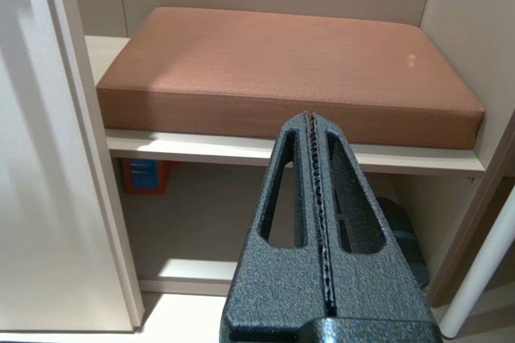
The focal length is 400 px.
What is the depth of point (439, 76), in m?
0.805
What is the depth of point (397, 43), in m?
0.935
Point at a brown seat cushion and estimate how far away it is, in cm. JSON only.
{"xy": [216, 71], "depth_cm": 74.7}
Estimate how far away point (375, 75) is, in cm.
78.2
